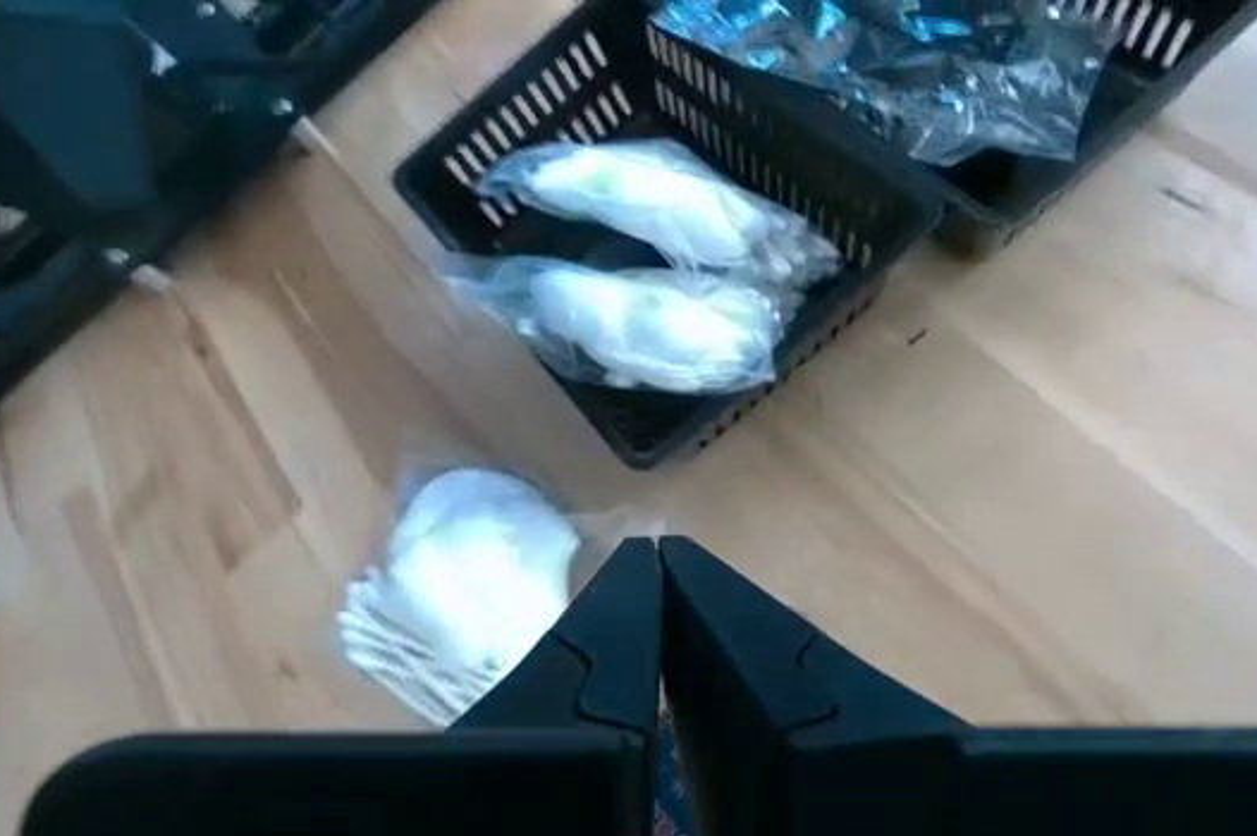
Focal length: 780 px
The length of the white packet at (665, 330) is what? (Unit: cm) 8.3 cm
how wide would u say the white packet at (665, 330) is
(Unit: cm) 3.2 cm
